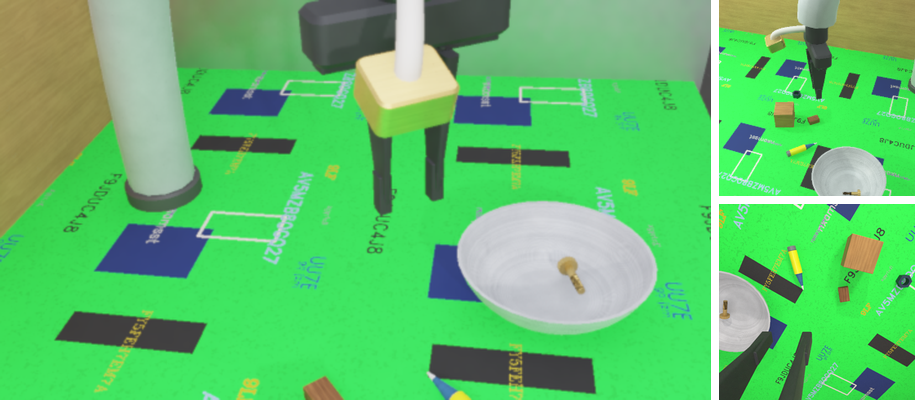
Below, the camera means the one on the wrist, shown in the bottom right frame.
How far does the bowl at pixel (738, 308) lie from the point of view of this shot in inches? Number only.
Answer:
13.1
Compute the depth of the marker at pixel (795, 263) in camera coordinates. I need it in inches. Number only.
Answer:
11.0
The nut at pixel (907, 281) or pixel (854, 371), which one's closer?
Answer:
nut at pixel (907, 281)
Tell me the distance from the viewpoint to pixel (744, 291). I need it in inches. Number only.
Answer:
12.5
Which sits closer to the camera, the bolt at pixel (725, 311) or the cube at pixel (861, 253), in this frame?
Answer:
cube
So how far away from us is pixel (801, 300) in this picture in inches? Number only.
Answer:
12.6
